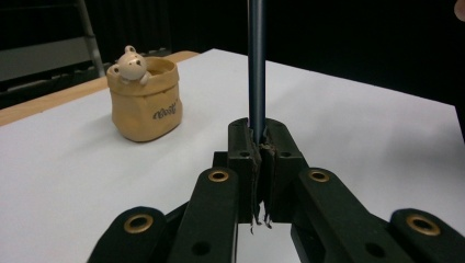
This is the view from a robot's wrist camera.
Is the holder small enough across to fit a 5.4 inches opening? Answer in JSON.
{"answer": true}

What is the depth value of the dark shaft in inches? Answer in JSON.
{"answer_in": 3.4}

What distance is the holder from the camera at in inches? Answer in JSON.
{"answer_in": 10.0}

